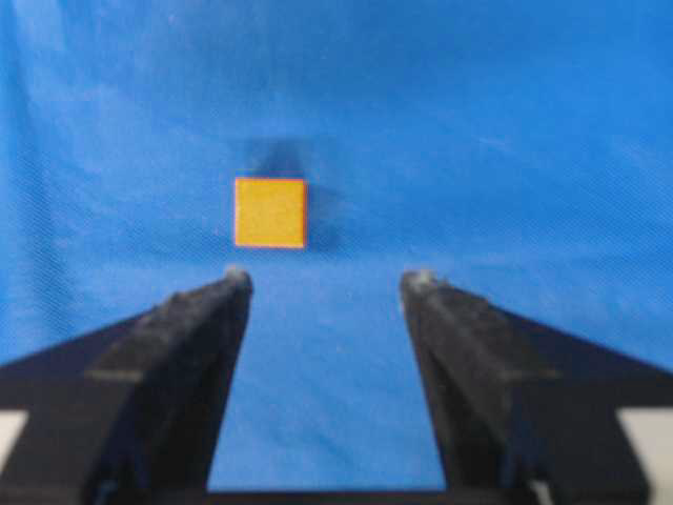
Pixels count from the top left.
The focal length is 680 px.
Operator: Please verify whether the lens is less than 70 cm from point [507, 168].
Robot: Yep
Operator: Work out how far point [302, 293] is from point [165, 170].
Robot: 7.4 cm
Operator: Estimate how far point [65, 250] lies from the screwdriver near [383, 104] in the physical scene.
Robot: Screwdriver not visible
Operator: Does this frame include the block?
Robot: Yep
